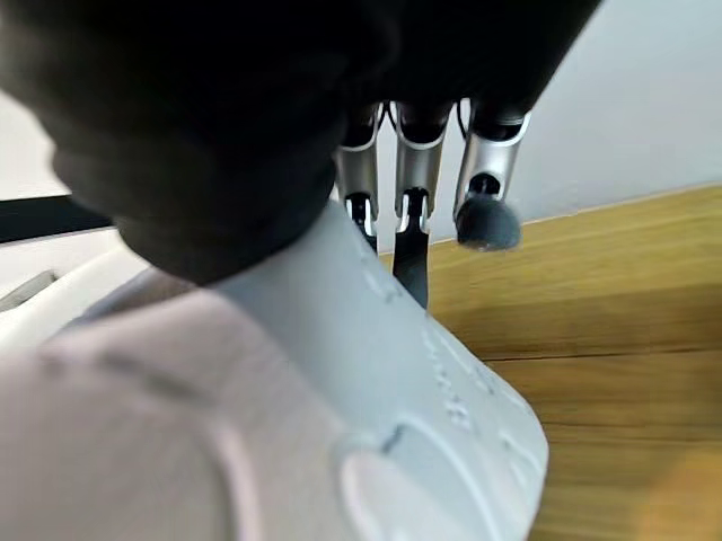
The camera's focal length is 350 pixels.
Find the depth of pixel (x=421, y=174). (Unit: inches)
5.0 inches or so.

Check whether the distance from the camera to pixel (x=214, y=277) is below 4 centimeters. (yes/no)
No.

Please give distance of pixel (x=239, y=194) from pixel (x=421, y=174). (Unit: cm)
Around 9.0 centimeters.

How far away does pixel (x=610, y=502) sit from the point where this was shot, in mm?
About 130 millimeters.

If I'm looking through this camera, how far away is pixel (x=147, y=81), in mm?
That's 40 millimeters.

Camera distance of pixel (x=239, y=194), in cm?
Estimated at 5.4 centimeters.

